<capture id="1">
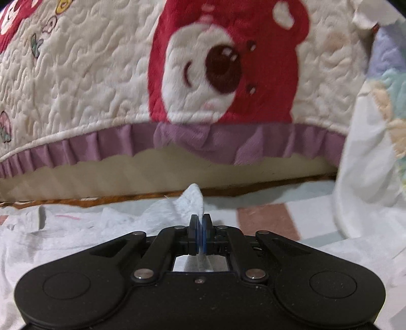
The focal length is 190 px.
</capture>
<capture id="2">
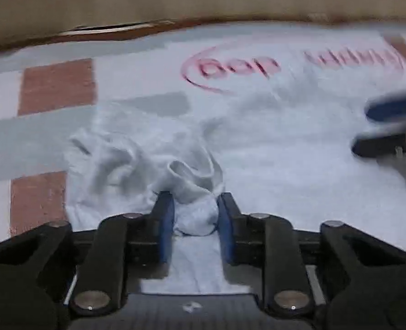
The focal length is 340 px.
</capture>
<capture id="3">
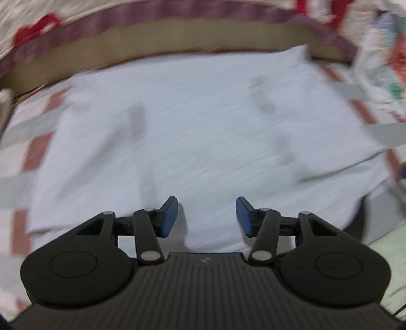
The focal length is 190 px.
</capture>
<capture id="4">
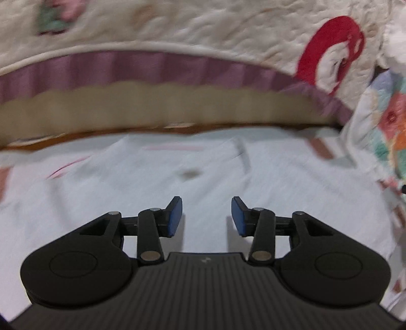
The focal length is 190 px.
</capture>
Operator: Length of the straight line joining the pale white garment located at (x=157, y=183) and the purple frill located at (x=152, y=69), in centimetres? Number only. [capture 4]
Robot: 14.2
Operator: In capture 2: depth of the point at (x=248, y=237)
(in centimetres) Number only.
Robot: 10.4
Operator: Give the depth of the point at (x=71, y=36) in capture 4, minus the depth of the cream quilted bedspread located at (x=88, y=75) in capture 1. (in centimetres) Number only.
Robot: -5.0
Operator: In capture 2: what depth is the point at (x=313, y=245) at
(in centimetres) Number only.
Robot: 9.3
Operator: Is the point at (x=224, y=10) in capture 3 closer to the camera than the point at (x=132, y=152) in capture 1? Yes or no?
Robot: no
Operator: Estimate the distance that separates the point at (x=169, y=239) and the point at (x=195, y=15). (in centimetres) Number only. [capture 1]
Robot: 18.9
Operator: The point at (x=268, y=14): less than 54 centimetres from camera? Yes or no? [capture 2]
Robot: yes
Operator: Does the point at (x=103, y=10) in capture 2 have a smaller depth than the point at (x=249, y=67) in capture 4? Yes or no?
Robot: no
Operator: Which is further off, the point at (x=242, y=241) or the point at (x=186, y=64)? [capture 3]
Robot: point at (x=186, y=64)
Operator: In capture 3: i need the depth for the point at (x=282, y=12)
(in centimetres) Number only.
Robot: 28.5
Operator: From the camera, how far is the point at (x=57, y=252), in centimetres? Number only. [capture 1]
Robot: 19.9
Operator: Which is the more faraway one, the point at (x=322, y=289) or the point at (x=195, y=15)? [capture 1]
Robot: point at (x=195, y=15)
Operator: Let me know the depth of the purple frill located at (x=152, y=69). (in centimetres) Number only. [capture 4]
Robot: 21.3
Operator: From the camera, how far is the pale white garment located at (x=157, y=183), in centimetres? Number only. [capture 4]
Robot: 22.3
